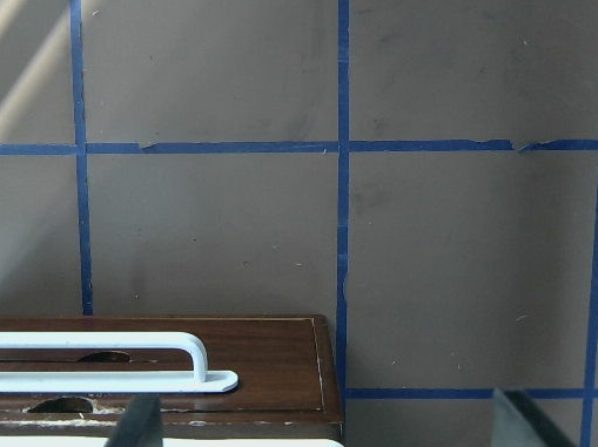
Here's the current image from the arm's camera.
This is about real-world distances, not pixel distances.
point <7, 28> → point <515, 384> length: 57.5 centimetres.
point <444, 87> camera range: 48.8 centimetres.
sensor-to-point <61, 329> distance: 47.4 centimetres.
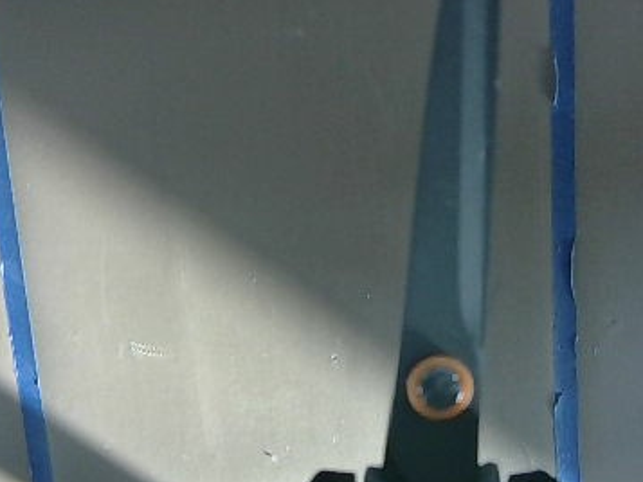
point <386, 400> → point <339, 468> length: 3.7 centimetres.
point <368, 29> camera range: 34.2 centimetres.
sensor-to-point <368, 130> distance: 34.7 centimetres.
